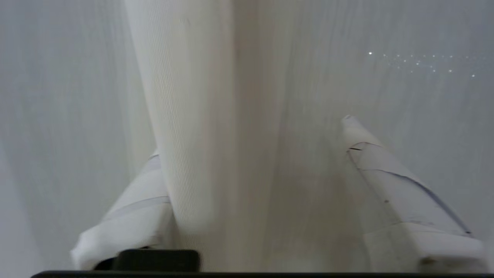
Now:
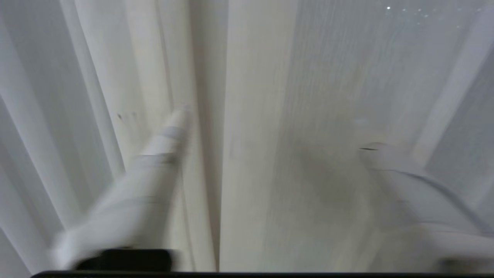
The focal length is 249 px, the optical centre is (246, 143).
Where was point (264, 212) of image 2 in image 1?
out of view
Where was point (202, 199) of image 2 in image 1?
out of view
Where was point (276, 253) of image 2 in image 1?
out of view
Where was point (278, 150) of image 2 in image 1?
out of view
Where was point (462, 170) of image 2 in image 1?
out of view
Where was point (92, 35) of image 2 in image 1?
out of view
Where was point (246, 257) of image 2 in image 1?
out of view
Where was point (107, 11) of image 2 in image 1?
out of view
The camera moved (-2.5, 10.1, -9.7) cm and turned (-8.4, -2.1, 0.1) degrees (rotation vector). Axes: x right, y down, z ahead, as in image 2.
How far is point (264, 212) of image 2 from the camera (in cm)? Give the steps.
Match in image 1: out of view, so can't triangulate
Depth ≈ 41.1 cm
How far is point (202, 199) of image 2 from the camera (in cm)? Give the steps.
Match in image 1: out of view, so can't triangulate
Depth ≈ 41.2 cm
